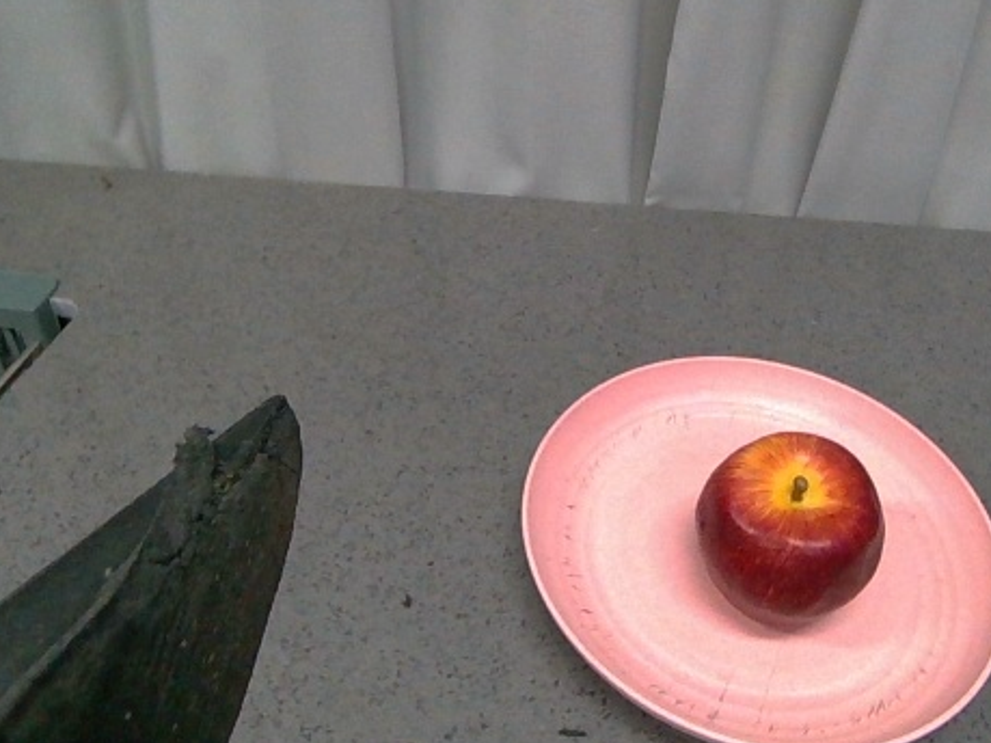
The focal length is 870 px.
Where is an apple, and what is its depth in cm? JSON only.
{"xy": [791, 515], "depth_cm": 35.7}
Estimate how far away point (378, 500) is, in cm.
44.5
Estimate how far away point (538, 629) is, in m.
0.39
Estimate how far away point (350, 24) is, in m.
0.65
